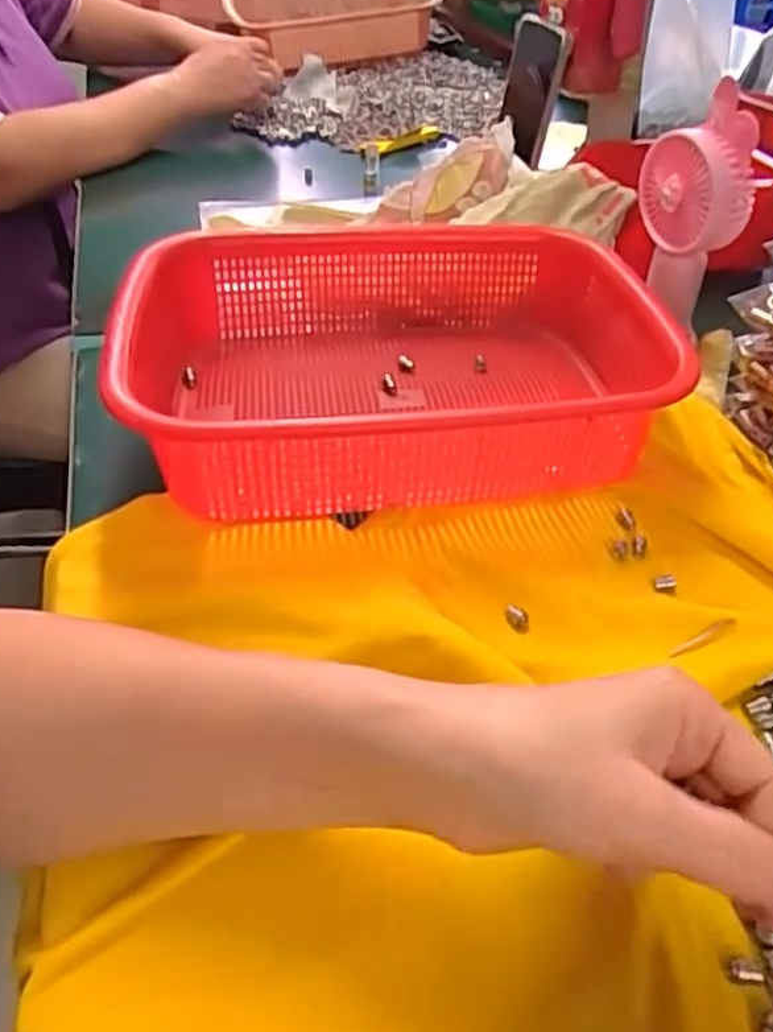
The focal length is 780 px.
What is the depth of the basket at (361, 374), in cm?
44.2
